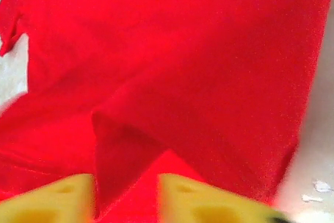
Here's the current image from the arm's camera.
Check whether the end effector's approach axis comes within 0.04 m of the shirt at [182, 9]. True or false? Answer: false
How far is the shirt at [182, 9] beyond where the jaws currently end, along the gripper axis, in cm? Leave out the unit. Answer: 19.0
